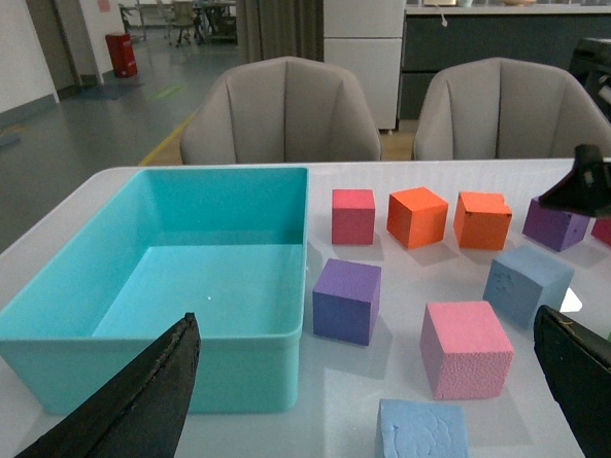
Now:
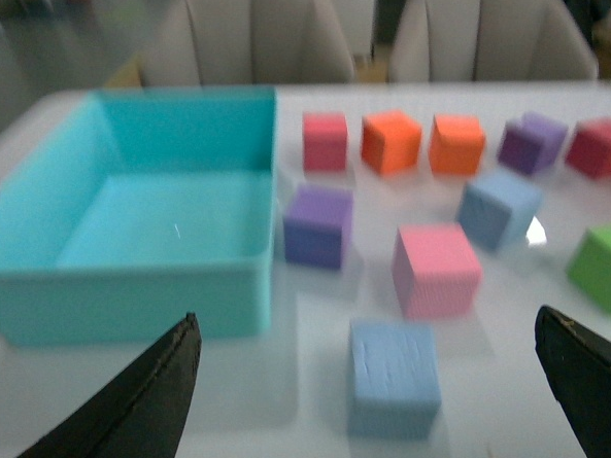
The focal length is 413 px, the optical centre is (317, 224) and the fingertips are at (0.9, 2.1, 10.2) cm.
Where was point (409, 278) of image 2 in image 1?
[438, 356]
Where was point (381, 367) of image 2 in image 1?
[412, 453]
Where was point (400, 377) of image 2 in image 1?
out of view
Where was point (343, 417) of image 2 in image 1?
out of view
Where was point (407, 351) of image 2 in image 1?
[439, 435]
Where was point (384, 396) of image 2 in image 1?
out of view
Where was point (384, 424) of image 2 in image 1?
out of view
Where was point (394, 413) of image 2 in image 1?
out of view
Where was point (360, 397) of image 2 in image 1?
out of view
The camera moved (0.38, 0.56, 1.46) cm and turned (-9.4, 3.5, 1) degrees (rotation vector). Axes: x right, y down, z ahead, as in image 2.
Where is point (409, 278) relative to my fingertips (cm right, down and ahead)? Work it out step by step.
Match in image 1: (438, 356)
Lens distortion: small
Without the rotation = (438, 356) rotated by (9.4, -3.5, -1) degrees = (409, 281)
Shift in y = 281 − 278 = 3 px, too small to triangulate
Depth by eye ≈ 35.1 cm
Right of the camera = (x − centre x) × depth / focal length = (409 − 317) × 35.1 / 413 = 7.8 cm
Down from the camera = (y − centre y) × depth / focal length = (278 − 224) × 35.1 / 413 = 4.6 cm
From the fingertips = (right, down, depth) − fingertips = (7.8, 4.6, 35.1) − (0.9, 2.1, 10.2) = (6.9, 2.5, 24.9) cm
Would closing now pinch that exact spot? no
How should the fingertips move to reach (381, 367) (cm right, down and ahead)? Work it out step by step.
Match in image 1: (412, 453)
Lens distortion: small
Without the rotation = (412, 453) rotated by (9.4, -3.5, -1) degrees = (383, 368)
Shift in x = 383 − 381 = 2 px, too small to triangulate
Depth by eye ≈ 27.3 cm
Right of the camera ≈ 4.2 cm
Down from the camera ≈ 9.6 cm
From the fingertips = (right, down, depth) − fingertips = (4.2, 9.6, 27.3) − (0.9, 2.1, 10.2) = (3.3, 7.5, 17.1) cm
Would closing now pinch that exact spot? no
